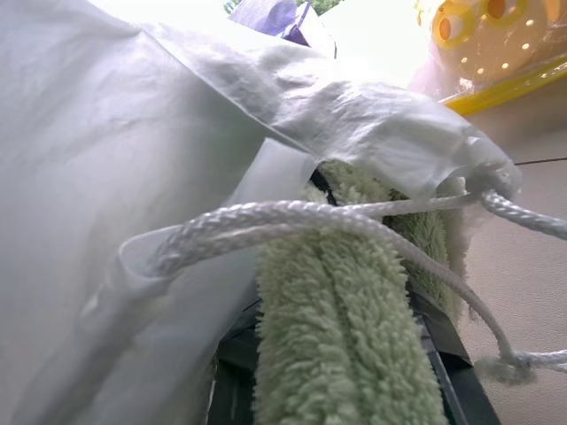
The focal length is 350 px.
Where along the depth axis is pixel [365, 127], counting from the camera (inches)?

Depth: 3.1 in.

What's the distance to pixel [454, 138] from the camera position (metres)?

Close to 0.074 m.

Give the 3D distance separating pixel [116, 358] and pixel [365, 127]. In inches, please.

approx 3.2 in

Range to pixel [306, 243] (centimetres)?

Looks like 6.0 cm.

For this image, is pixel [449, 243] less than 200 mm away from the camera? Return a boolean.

true

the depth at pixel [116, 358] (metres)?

Roughly 0.087 m.

